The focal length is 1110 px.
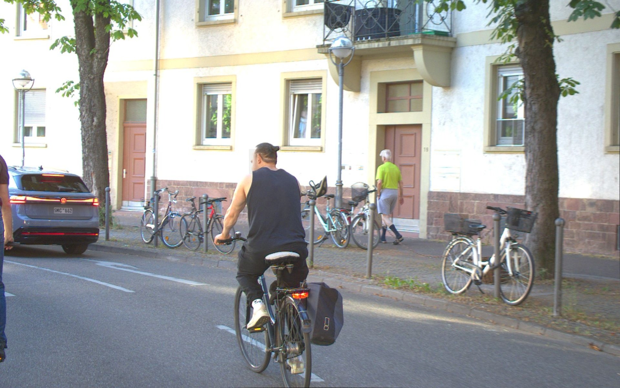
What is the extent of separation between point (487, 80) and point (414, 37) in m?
1.63

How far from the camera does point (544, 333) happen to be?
36.1 ft

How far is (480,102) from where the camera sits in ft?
69.5

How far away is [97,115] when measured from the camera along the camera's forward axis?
2455cm

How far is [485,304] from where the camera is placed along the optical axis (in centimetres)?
1284

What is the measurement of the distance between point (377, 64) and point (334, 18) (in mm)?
1774

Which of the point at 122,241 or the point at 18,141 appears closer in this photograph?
the point at 122,241

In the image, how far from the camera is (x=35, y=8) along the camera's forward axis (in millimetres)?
26072

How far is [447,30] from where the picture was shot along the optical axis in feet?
71.8

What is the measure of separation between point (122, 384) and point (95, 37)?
17464 millimetres

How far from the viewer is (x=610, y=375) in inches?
349

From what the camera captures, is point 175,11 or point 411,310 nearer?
point 411,310

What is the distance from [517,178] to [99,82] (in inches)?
380

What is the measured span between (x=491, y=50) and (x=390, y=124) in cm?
318

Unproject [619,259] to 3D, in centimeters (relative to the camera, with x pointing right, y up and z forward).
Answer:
(504, -111, 1792)

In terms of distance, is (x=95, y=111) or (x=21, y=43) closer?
(x=95, y=111)

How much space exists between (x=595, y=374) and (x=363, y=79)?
49.6ft

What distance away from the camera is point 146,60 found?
94.8 ft

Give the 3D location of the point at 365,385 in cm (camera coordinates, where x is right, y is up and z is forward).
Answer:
(42, -142, 810)

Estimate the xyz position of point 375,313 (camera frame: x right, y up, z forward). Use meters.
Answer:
(0.75, -1.37, 12.29)

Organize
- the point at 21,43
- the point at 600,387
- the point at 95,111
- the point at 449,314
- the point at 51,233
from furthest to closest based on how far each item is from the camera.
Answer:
1. the point at 21,43
2. the point at 95,111
3. the point at 51,233
4. the point at 449,314
5. the point at 600,387

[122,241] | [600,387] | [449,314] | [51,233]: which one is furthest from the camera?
[122,241]

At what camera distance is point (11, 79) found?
31.7m
